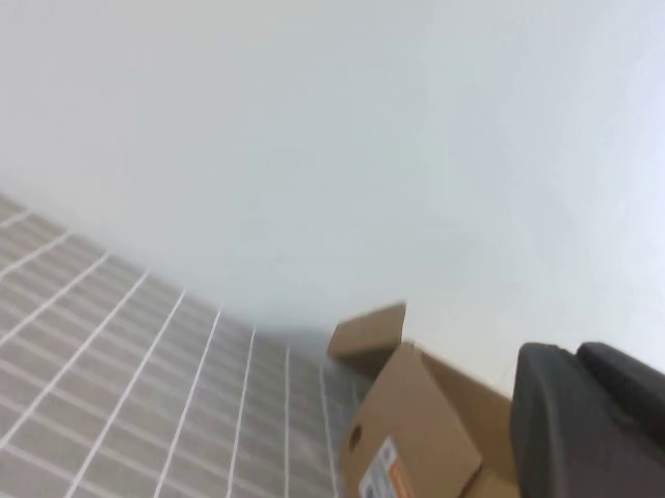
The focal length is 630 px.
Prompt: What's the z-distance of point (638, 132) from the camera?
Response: approximately 750 mm

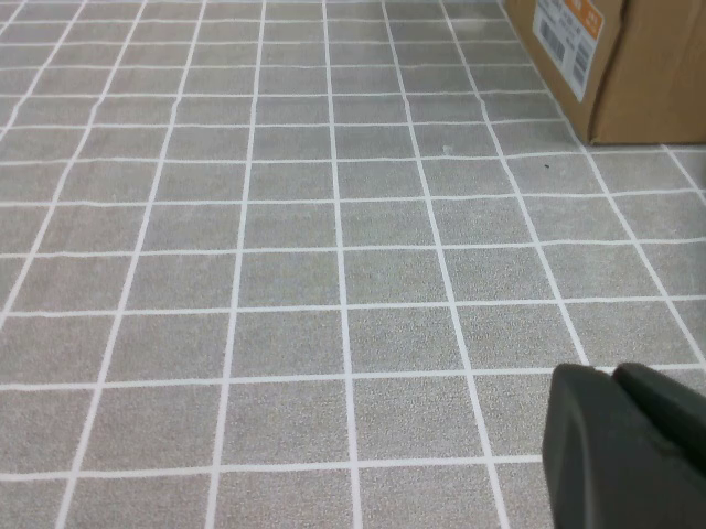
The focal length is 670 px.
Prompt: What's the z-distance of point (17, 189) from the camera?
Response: approximately 369 mm

